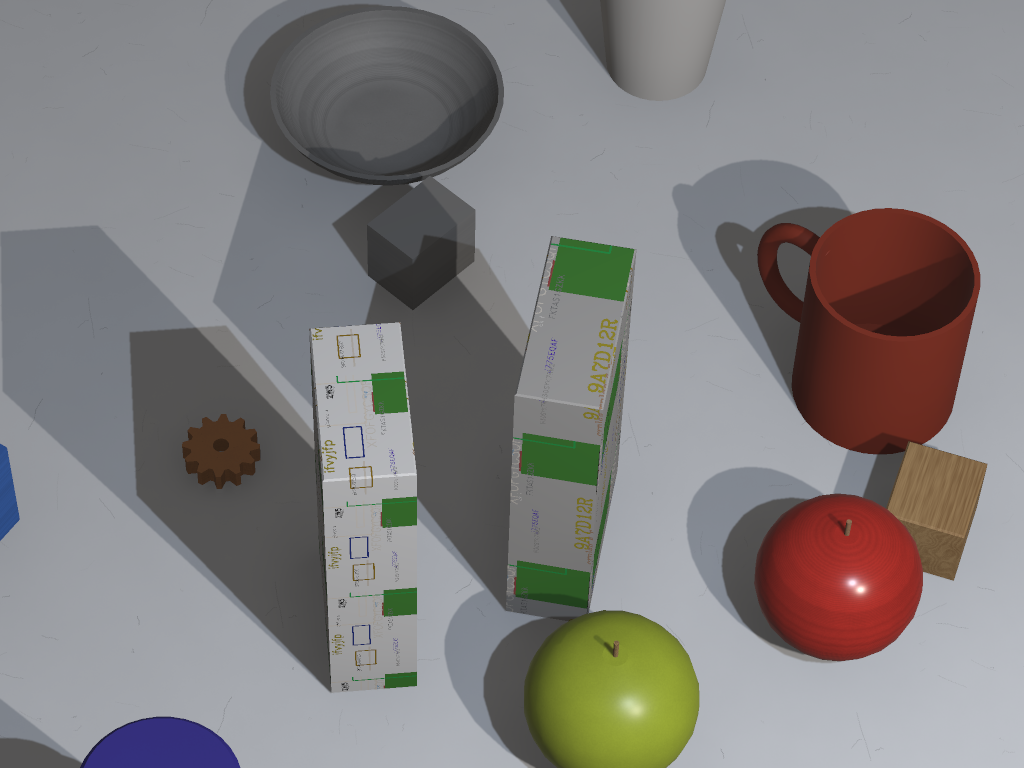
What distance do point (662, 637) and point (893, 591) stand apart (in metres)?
0.11

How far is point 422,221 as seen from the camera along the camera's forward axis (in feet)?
5.30

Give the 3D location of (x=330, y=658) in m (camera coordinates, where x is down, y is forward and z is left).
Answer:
(0.127, 1.470, 0.084)

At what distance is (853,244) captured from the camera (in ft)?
5.17

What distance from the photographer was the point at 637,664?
1.42 metres

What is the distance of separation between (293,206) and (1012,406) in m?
0.39

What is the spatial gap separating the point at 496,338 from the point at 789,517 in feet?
0.70

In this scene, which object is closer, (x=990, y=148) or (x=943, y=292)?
(x=943, y=292)

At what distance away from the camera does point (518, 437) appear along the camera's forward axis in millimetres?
1410

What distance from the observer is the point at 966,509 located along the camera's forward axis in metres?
1.52

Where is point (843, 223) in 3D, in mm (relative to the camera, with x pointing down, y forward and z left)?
(-79, 1555, -163)

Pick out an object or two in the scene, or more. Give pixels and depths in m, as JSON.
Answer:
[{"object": "box", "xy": [568, 427], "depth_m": 1.397}, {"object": "mug", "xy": [885, 296], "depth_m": 1.612}]

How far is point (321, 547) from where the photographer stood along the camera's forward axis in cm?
148.4

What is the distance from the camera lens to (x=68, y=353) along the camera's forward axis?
1613 mm

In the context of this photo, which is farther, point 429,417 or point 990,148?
point 990,148

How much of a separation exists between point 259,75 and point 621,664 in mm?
466

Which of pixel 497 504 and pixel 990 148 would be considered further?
pixel 990 148

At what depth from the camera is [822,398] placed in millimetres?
1571
